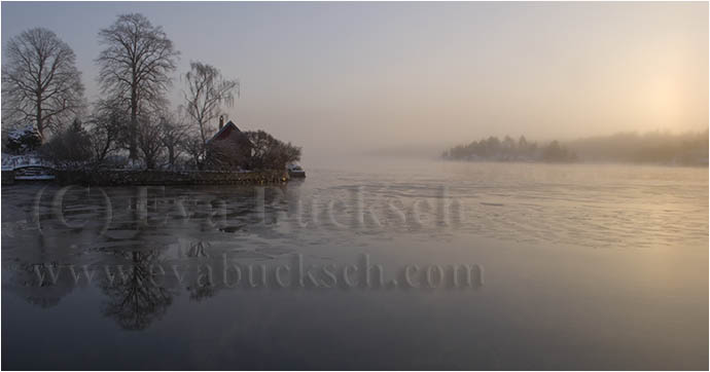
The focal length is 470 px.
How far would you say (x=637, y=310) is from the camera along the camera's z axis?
6422 millimetres

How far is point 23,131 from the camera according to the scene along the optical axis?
106 ft

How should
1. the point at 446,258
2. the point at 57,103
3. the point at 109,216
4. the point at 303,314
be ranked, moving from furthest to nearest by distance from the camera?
the point at 57,103, the point at 109,216, the point at 446,258, the point at 303,314

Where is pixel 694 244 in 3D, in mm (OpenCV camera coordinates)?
(8295, 1422, 11461)

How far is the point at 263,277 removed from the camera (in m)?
7.59

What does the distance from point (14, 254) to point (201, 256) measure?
11.2 feet

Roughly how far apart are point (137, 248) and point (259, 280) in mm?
3606

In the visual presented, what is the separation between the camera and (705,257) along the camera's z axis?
9891 millimetres

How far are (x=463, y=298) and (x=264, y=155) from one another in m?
28.3

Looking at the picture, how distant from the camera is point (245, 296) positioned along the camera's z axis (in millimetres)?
6609

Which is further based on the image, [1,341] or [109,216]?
[109,216]

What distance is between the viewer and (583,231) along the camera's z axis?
42.8 feet

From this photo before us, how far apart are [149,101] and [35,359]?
32.4 metres

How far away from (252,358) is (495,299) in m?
3.69

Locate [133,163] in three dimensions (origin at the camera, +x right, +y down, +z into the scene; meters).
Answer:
(-13.35, -1.33, 28.20)

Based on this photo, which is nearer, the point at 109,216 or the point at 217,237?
the point at 217,237

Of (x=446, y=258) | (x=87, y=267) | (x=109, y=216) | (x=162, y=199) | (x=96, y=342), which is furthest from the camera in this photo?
(x=162, y=199)

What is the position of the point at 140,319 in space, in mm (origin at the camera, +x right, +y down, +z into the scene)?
(-2614, 1623, 5707)

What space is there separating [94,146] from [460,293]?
87.4 ft

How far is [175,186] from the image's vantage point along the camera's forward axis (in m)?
26.1

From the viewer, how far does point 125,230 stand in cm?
1156

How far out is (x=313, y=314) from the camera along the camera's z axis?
594 centimetres

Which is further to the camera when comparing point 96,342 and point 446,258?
point 446,258
